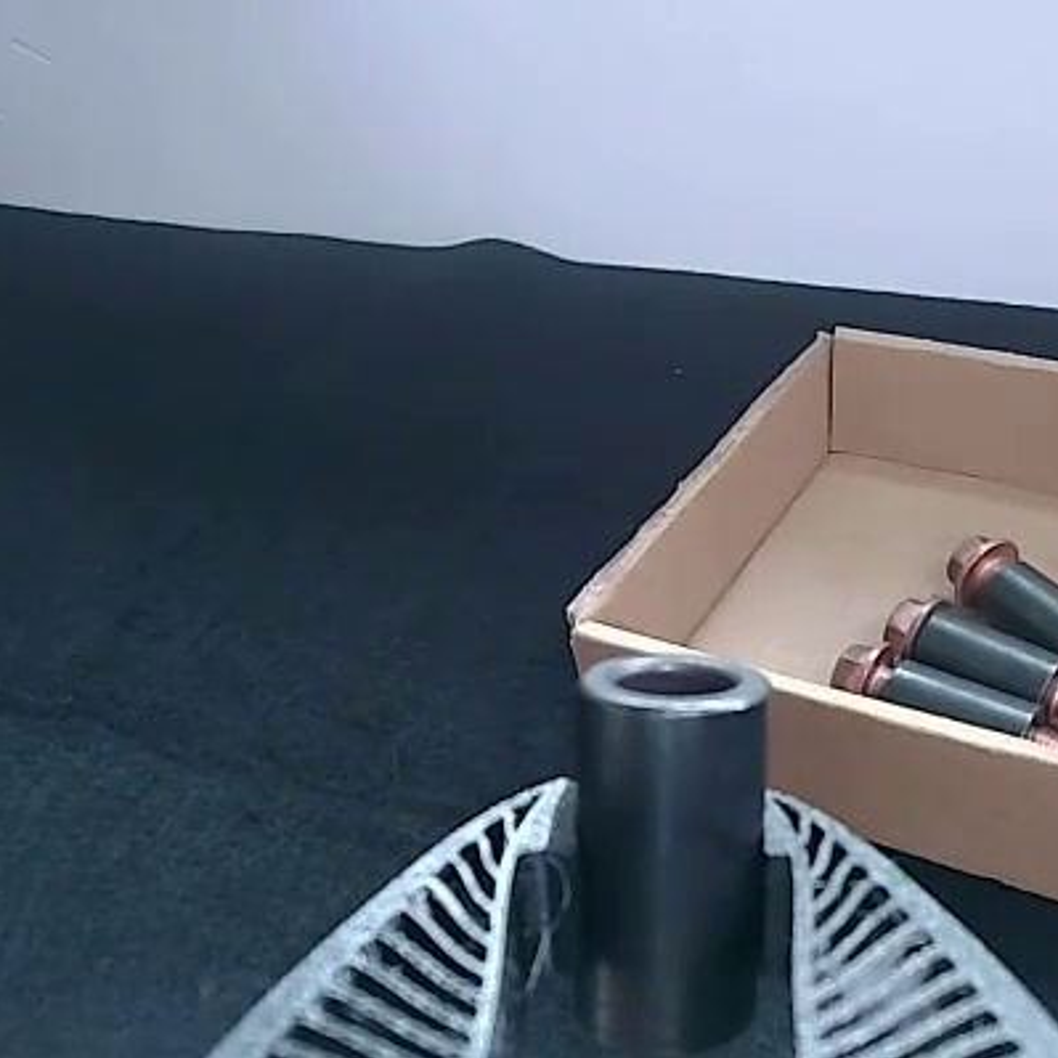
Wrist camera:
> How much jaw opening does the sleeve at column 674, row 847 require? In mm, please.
My estimate is 19 millimeters.
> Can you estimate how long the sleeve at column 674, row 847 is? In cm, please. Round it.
Somewhere around 4 centimeters.
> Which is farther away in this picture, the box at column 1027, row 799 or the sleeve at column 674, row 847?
Probably the box.
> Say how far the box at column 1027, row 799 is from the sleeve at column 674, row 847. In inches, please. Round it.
They're about 6 inches apart.
